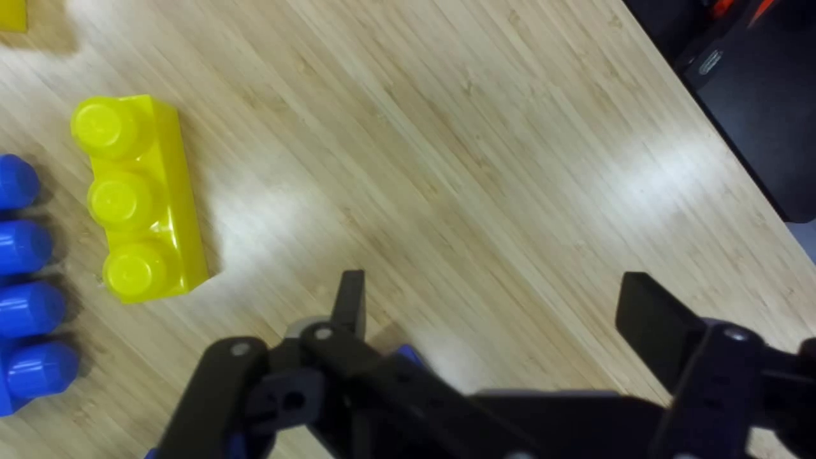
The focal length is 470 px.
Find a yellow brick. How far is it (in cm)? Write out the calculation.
Location: (146, 203)
Opposite edges: (119, 97), (159, 299)
Size in the image = √((159 - 119)² + (299 - 97)²) = 206 px
True size ≈ 9.2 cm
Distance from the camera = focal length · true size / size in the image = 470 · 9.2 / 206 = 21.0 cm
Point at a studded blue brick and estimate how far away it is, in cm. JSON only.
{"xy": [29, 309], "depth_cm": 22.3}
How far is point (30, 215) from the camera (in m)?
0.245
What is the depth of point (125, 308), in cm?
25.5
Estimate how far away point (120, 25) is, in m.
0.246
